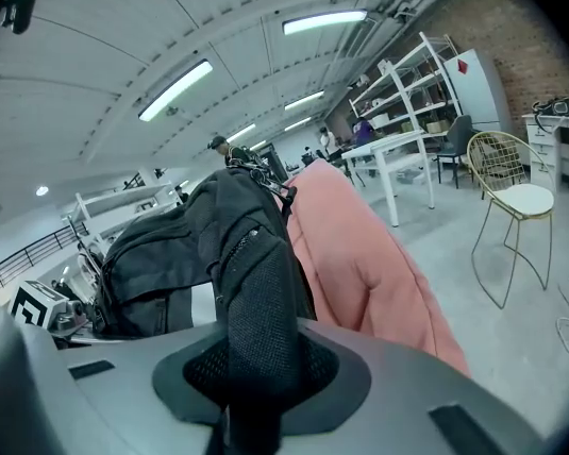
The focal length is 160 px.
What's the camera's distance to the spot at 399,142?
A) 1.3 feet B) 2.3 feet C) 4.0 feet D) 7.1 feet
C
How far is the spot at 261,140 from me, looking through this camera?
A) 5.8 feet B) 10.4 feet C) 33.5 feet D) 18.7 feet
D
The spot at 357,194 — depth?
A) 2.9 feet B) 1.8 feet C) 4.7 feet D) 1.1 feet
D
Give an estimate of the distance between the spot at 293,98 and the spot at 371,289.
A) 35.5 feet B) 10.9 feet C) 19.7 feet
C
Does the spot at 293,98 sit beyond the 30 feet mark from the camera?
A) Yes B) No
B
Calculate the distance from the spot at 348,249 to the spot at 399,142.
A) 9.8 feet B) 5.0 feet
B
